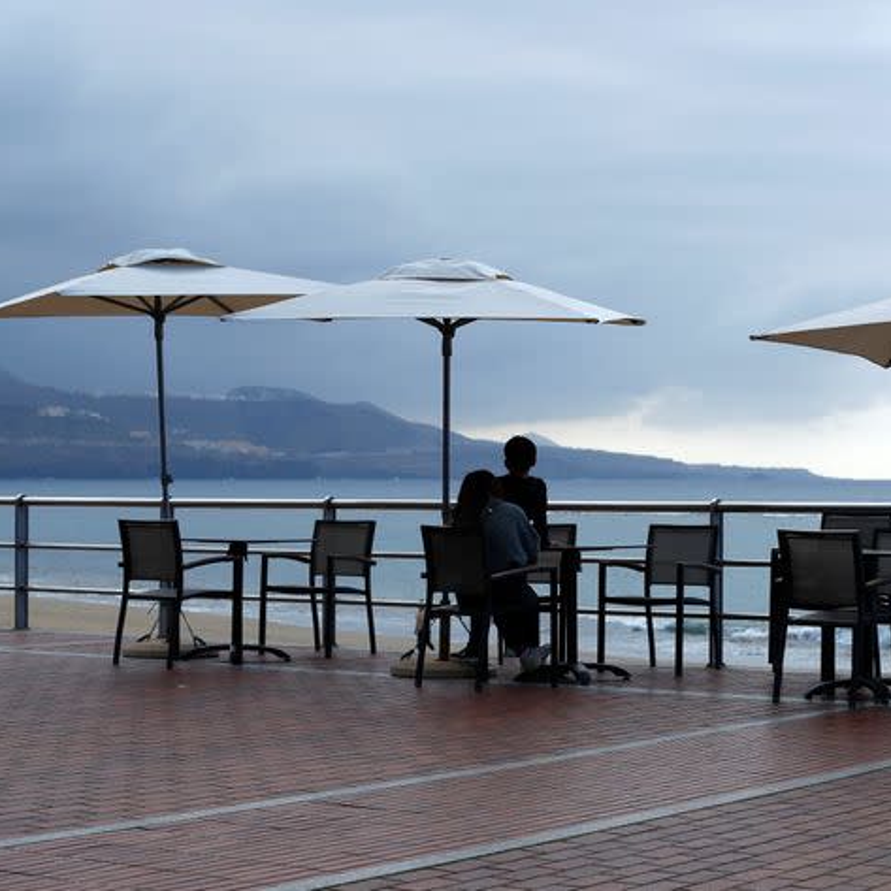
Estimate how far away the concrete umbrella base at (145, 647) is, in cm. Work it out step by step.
Endpoints: (122, 648), (169, 648)
True size ≈ 34.7 cm
Apparent size = 169 - 122 = 47 px
Focal length ≈ 1940 px
Depth = focal length · true size / apparent size = 1940 · 34.7 / 47 = 1432.3 cm
